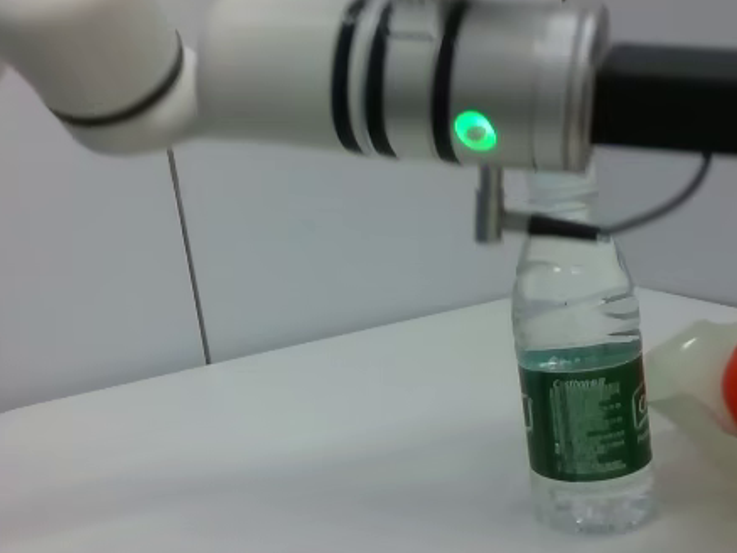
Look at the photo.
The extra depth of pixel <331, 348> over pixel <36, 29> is 0.524 m.
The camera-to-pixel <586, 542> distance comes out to 0.477 m.
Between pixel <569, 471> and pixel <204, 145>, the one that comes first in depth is pixel <569, 471>.
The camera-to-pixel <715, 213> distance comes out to 0.864 m.
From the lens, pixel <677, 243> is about 0.917 m away.
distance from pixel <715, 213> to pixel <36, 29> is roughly 0.635 m
